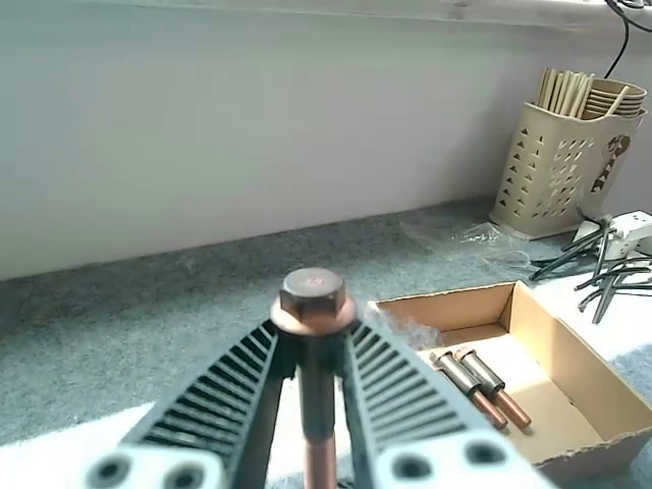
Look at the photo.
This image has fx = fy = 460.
Which of the two, the surface at (590, 319) or the bolt at (312, 296), is further from the camera? Answer in a sentence. Seen from the camera, of the surface at (590, 319) and the bolt at (312, 296) the further one is the surface at (590, 319).
please estimate depth for the surface at (380, 54)
Answer in a sentence. The photo places the surface at (380, 54) at a depth of 0.490 m.
Along the viewing direction, how far away is the surface at (610, 67)? Answer in a sentence. The camera is separated from the surface at (610, 67) by 0.645 m.
Distance from the bolt at (312, 296) to the surface at (610, 67)? Answer in a sentence. The real-world distance between the surface at (610, 67) and the bolt at (312, 296) is approximately 0.718 m.
Okay, the surface at (360, 405) versus the surface at (151, 139): which one's closer to the camera? Answer in a sentence. Of the surface at (360, 405) and the surface at (151, 139), the one in front from the camera's view is the surface at (360, 405).
How much is the distance from the surface at (360, 405) to the surface at (380, 54)? Answer in a sentence. The straight-line distance between the surface at (360, 405) and the surface at (380, 54) is 0.465 m.
Find the distance between the surface at (84, 68) and the camera. Answer in a sentence. From the lens, the surface at (84, 68) is about 0.377 m away.
